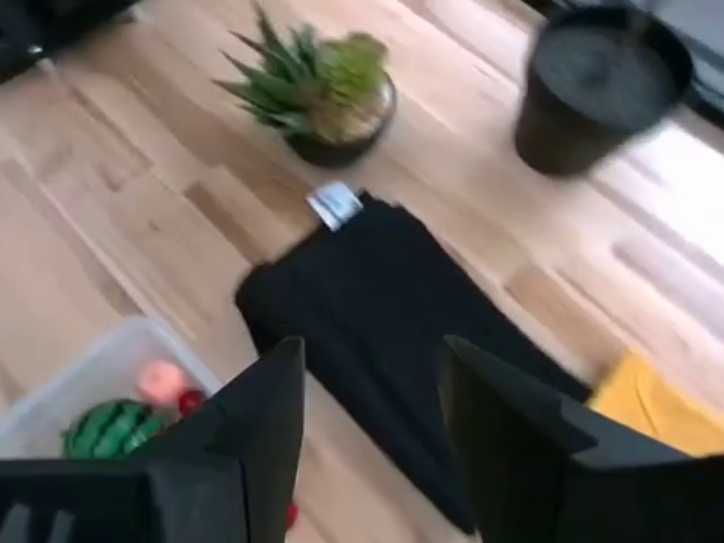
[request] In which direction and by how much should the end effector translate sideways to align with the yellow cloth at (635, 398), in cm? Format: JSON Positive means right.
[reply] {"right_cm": 21.0}
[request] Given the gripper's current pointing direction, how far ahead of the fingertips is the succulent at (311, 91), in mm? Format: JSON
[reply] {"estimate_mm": 281}
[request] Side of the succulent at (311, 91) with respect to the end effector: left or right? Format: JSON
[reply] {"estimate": "left"}
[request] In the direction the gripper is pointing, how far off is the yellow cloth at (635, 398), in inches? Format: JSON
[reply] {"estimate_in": 8.0}
